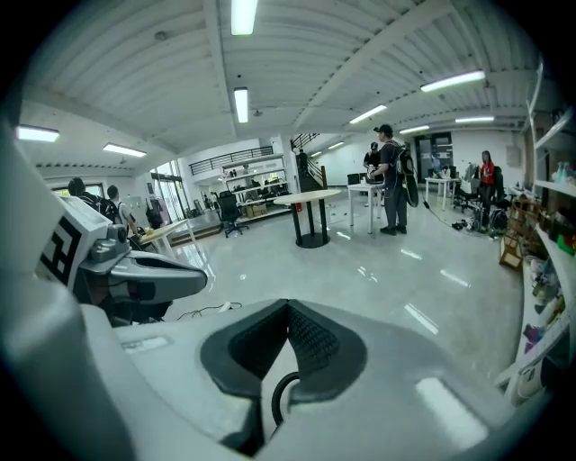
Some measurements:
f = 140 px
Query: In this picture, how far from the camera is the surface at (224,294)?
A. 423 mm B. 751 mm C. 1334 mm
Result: C.
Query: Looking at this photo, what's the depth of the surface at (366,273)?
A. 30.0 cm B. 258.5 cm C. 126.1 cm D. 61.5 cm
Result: C.
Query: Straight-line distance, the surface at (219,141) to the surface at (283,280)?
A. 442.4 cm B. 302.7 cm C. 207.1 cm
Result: A.
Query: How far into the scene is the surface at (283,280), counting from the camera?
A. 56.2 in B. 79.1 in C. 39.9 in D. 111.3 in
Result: A.
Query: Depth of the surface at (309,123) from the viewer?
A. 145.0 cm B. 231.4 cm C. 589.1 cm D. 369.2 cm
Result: D.
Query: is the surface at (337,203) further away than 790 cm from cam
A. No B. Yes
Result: A.
